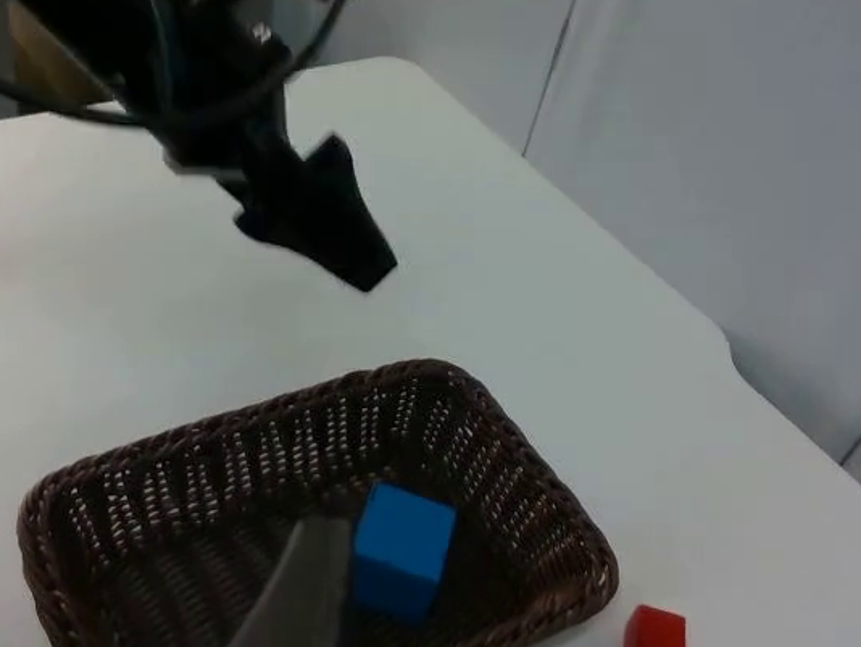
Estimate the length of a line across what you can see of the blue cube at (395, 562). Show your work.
Physical size ≈ 6.8 cm
Edge pixels: (380, 610), (418, 495)
Size in pixels = √((418 - 380)² + (610 - 495)²) = 121 px
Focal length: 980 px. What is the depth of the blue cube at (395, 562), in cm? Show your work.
Distance from the camera = focal length × physical size / size in pixels = 980 × 6.8 / 121 = 55.1 cm
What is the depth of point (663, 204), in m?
0.842
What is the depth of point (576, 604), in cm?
53.0
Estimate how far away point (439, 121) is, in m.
1.008
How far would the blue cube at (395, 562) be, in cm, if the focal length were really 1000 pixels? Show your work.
Distance from the camera = focal length × physical size / size in pixels = 1000 × 6.8 / 121 = 56.2 cm
